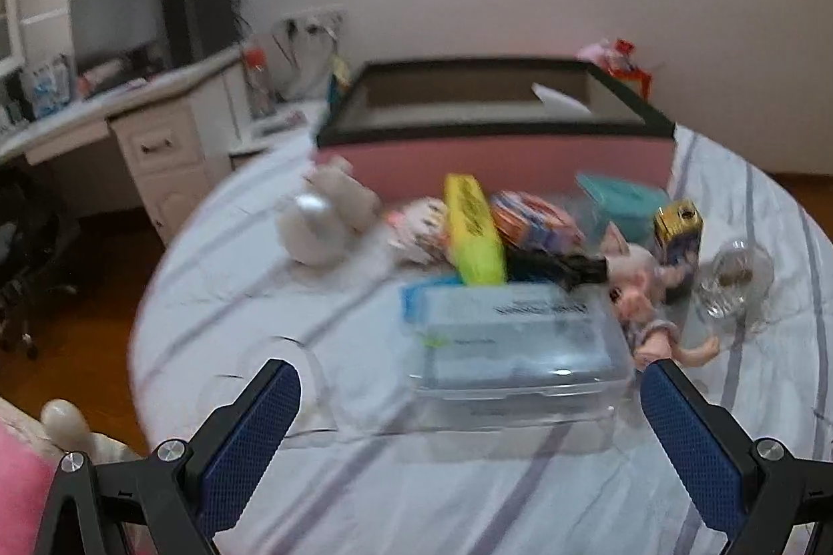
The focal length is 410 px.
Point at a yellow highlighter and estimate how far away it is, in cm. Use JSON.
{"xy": [470, 227], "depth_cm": 22.0}
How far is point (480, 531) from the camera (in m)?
0.119
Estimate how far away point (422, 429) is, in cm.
15.4
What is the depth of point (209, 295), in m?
0.217
